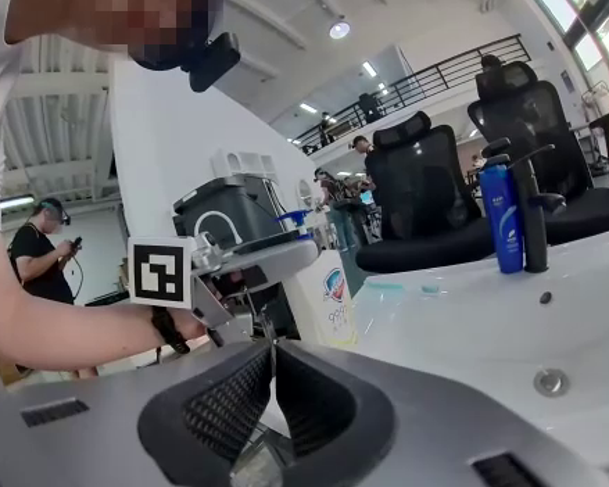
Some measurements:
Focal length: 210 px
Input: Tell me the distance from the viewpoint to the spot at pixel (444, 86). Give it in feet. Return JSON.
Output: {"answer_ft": 12.3}
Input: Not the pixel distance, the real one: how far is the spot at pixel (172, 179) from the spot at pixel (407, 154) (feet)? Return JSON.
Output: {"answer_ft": 7.2}
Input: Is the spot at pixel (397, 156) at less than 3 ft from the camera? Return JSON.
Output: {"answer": false}
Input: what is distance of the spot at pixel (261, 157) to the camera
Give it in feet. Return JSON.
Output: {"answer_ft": 9.8}
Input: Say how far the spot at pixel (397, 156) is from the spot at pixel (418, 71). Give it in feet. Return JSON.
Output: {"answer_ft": 16.9}
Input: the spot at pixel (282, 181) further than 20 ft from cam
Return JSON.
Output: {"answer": false}
